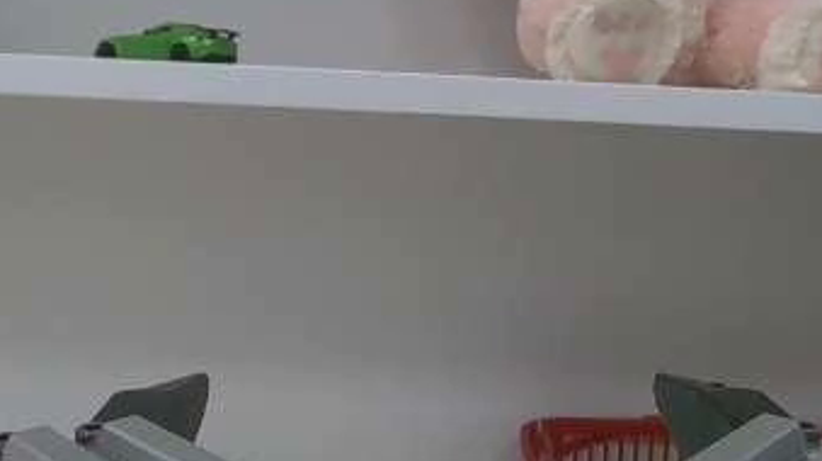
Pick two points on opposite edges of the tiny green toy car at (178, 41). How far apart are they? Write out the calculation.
Real span ≈ 7.5 cm
Edge pixels: (103, 39), (236, 44)
Span in the image = √((236 - 103)² + (44 - 39)²) = 133 px
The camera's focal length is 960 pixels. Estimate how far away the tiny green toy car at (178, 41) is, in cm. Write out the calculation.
Distance = focal length · real span / span in the image = 960 · 7.5 / 133 = 54.1 cm
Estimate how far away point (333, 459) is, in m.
0.687
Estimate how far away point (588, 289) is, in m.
0.686
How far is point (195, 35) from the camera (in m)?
0.511
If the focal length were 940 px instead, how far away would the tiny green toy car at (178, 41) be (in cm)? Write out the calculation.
Distance = focal length · real span / span in the image = 940 · 7.5 / 133 = 53.0 cm
